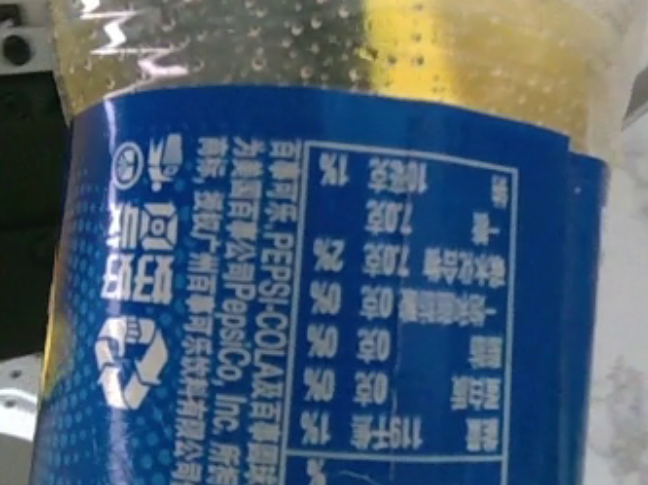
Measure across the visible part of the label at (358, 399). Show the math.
Real size ≈ 5.2 cm
Endpoints: (47, 361), (582, 427)
Size in pixels = √((582 - 47)² + (427 - 361)²) = 539 px
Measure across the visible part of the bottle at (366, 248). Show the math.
Real size ≈ 5.2 cm
Endpoints: (64, 227), (594, 264)
Size in pixels = √((594 - 64)² + (264 - 227)²) = 531 px
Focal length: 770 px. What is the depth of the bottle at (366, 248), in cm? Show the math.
Distance from the camera = focal length · real size / size in pixels = 770 · 5.2 / 531 = 7.5 cm
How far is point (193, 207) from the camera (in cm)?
6.6
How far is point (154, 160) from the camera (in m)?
0.068
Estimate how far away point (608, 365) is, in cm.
51.1
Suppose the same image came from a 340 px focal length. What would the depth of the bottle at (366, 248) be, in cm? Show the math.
Distance from the camera = focal length · real size / size in pixels = 340 · 5.2 / 531 = 3.3 cm
